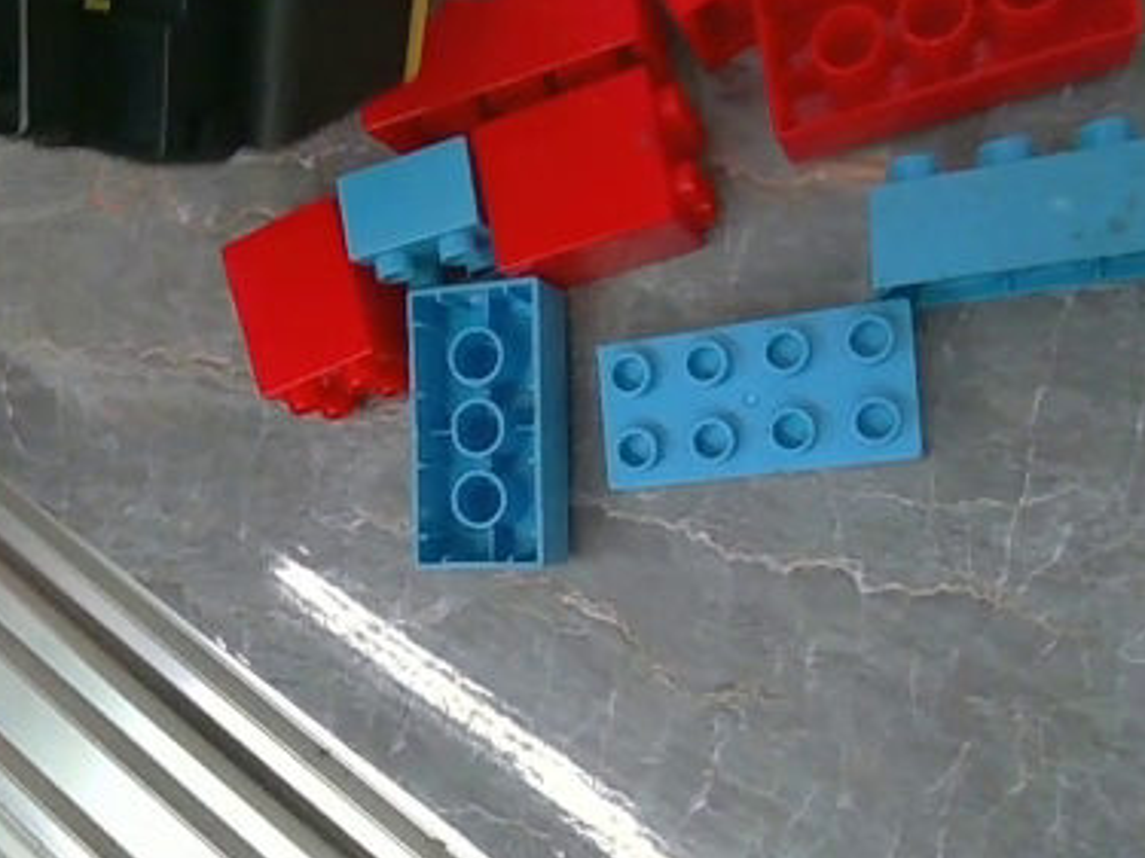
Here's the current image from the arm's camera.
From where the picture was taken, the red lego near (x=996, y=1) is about 21.8 centimetres away.
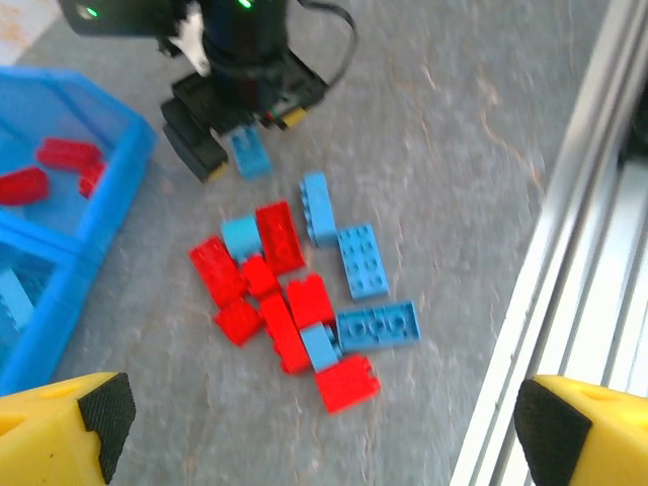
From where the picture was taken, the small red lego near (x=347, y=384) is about 29.5 centimetres away.
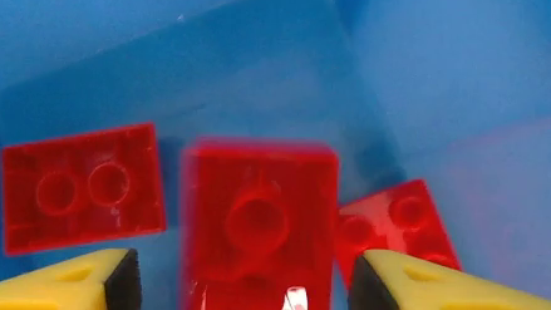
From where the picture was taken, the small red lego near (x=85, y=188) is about 14.4 centimetres away.
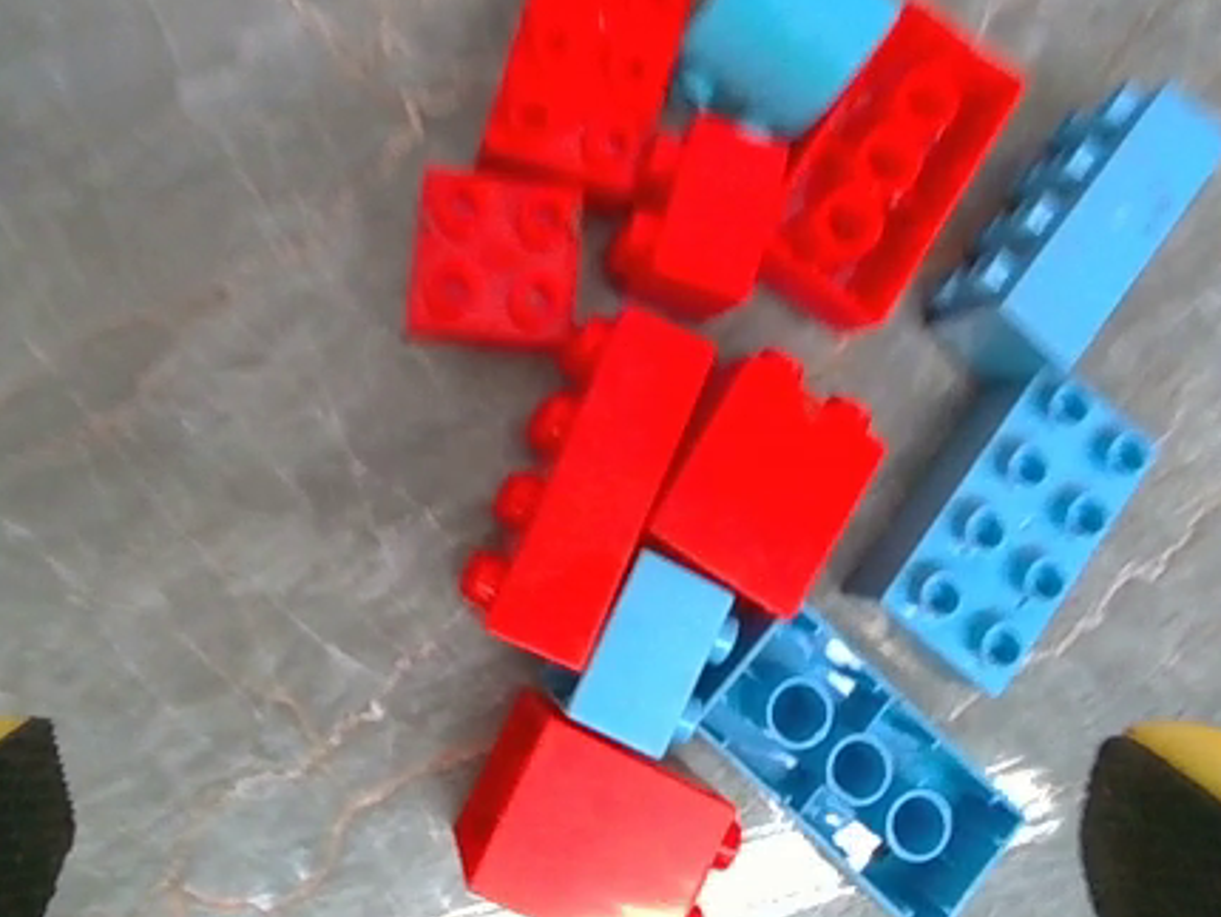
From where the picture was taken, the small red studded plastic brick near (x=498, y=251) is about 21.2 centimetres away.
